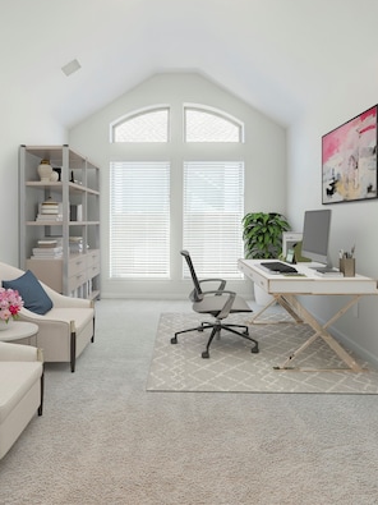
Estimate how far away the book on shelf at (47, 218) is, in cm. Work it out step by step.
Opposite edges: (36, 217), (63, 217)
Physical size ≈ 30.7 cm
Size in pixels = 63 - 36 = 27 px
Focal length ≈ 380 px
Distance = focal length × physical size / size in pixels = 380 × 30.7 / 27 = 432.1 cm
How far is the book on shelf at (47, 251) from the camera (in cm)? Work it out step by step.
Opposite edges: (32, 251), (62, 250)
Physical size ≈ 34.6 cm
Size in pixels = √((62 - 32)² + (251 - 250)²) = 30 px
Distance = focal length × physical size / size in pixels = 380 × 34.6 / 30 = 438.3 cm
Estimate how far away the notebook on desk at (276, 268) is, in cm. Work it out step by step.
Opposite edges: (260, 263), (297, 273)
Physical size ≈ 35.9 cm
Size in pixels = √((297 - 260)² + (273 - 263)²) = 38 px
Distance = focal length × physical size / size in pixels = 380 × 35.9 / 38 = 359.0 cm
